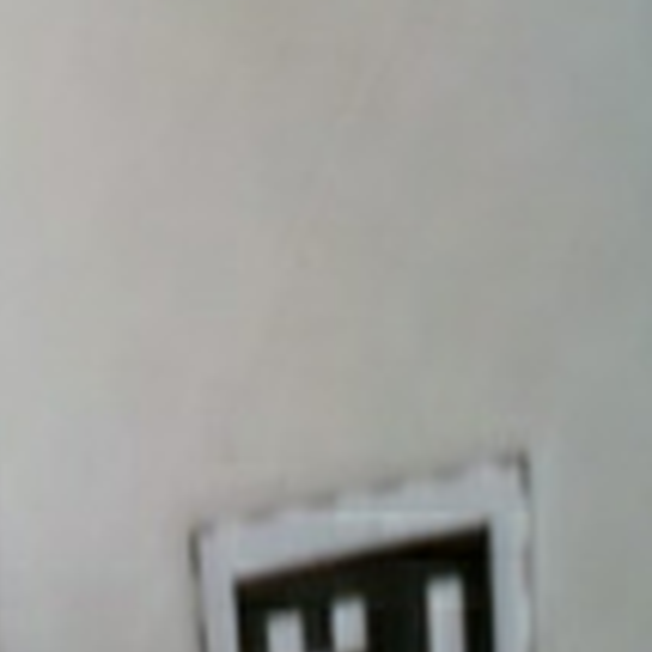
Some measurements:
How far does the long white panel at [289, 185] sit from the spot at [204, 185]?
0.006 m.
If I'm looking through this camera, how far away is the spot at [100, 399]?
0.070 m.
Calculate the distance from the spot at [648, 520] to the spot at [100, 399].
0.041 m.
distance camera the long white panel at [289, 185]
0.068 m.
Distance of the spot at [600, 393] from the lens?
0.073 m.
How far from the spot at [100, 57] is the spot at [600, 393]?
0.039 m.
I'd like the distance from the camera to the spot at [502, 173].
0.069 m.
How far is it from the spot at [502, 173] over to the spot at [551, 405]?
0.011 m.
